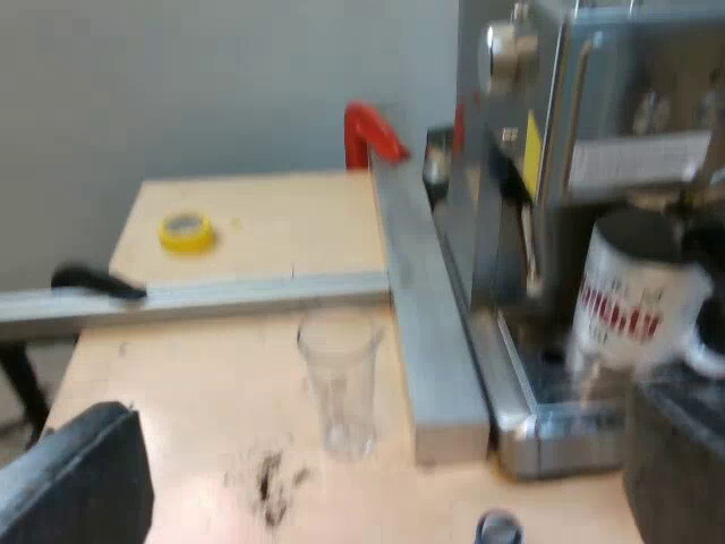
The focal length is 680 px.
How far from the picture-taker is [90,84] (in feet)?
2.948

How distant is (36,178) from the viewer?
0.981 metres

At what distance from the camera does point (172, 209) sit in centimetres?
79.8

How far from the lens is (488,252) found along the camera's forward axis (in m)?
0.518

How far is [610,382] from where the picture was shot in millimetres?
481

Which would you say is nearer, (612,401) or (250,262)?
(612,401)

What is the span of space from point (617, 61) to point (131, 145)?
0.782 meters

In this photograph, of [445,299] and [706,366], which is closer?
[706,366]

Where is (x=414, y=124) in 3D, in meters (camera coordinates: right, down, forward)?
(0.059, -0.230, 0.958)

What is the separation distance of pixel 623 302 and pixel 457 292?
151 mm

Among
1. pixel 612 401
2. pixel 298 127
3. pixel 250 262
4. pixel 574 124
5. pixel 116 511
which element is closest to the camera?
pixel 116 511

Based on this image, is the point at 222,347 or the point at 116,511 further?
the point at 222,347

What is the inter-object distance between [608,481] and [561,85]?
0.942 ft

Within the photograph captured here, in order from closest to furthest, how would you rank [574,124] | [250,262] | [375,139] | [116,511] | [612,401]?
[116,511], [574,124], [612,401], [250,262], [375,139]

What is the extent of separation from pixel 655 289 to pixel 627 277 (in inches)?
0.74

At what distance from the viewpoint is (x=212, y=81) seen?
35.71 inches

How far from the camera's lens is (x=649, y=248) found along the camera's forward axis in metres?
0.447

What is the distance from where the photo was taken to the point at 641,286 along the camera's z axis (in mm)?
446

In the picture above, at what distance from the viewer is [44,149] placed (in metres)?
0.953

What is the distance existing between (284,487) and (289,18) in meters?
0.617

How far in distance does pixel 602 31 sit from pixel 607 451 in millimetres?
282

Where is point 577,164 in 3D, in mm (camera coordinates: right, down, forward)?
(104, -63, 348)

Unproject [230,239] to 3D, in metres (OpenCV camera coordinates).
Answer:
(-0.153, -0.054, 0.743)
